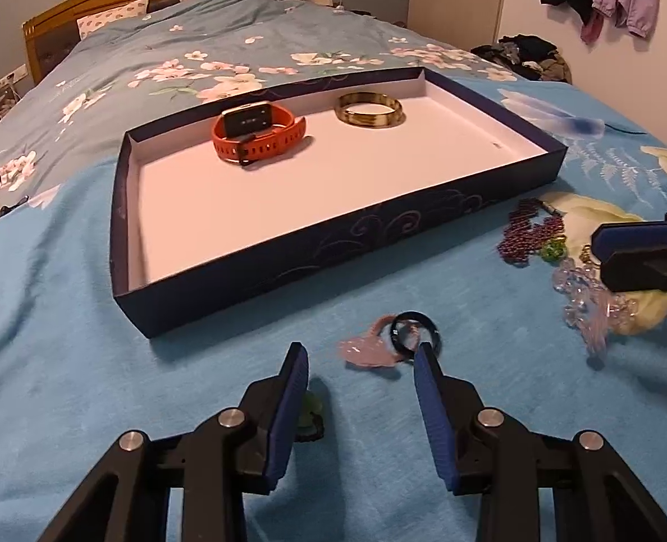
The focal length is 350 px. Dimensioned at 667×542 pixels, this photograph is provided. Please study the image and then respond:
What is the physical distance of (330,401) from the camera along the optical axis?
5.04 inches

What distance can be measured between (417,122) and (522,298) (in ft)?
0.631

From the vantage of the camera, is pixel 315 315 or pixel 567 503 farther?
pixel 315 315

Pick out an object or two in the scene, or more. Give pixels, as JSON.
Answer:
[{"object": "black ring", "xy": [416, 334]}, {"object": "pink bracelet", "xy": [365, 348]}]

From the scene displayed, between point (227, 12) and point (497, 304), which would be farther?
point (227, 12)

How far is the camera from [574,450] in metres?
0.060

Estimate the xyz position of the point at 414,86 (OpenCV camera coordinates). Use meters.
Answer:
(0.082, -0.193, 0.317)

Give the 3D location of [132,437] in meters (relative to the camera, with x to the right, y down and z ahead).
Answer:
(-0.051, 0.041, 0.068)

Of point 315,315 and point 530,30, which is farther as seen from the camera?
point 530,30

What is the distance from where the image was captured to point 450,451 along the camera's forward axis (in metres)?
0.070

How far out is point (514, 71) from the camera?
1266mm

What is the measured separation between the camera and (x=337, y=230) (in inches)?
6.06

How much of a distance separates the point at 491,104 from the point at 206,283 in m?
0.271

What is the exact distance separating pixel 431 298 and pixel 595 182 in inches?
8.37

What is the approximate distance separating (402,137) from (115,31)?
1861 mm

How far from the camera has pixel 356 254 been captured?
174mm

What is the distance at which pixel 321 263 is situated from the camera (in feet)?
0.546

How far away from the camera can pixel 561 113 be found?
328 millimetres
